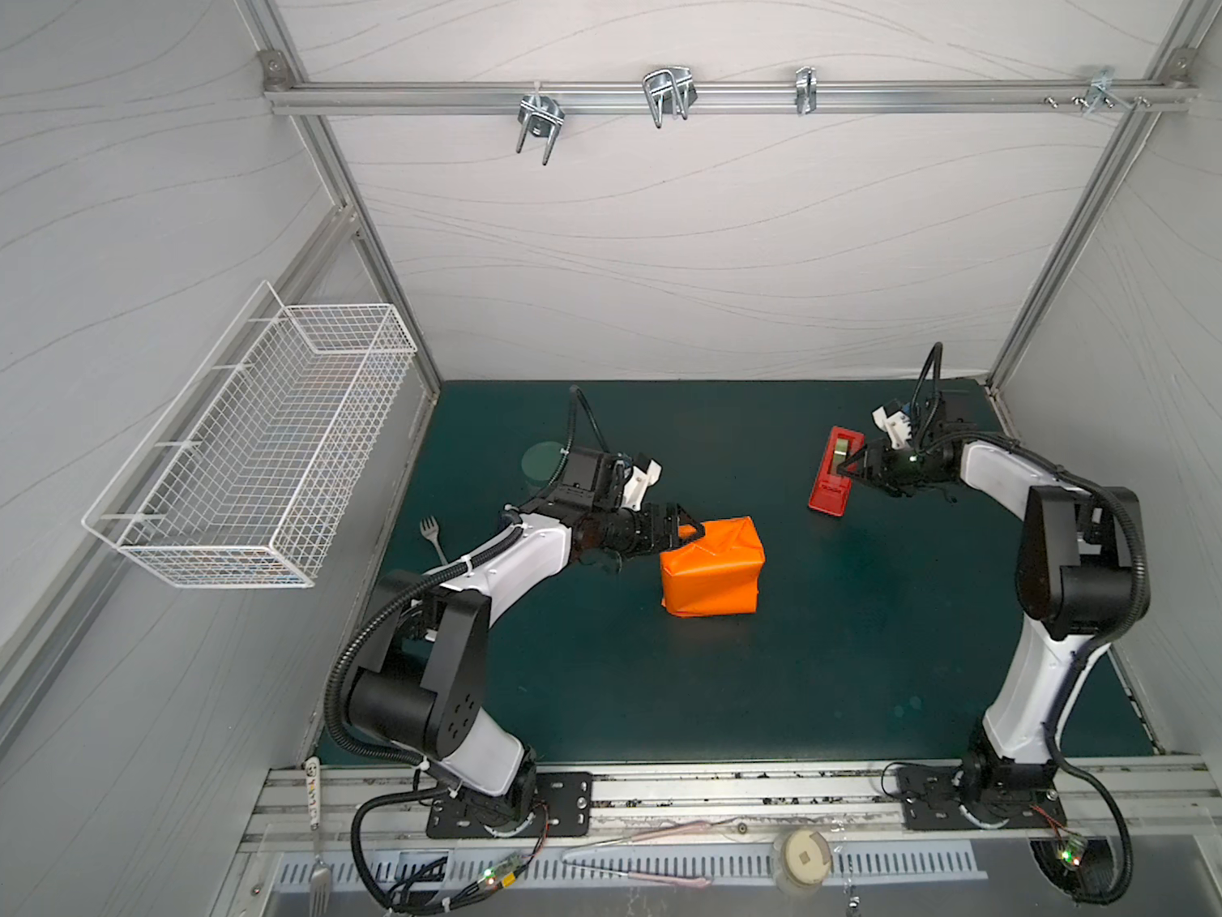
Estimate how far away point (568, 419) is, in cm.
76.0
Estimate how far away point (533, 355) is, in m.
1.23
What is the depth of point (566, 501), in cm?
73.4
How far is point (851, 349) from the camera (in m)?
1.23
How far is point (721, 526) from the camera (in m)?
0.86
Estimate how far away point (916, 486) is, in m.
0.88
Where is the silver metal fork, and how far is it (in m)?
(429, 528), 0.999 m
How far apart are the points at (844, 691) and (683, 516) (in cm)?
34.9
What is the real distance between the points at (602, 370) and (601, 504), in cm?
53.3
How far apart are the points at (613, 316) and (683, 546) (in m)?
0.55
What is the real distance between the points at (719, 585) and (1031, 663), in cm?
39.8
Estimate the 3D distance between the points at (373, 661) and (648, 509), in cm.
40.3
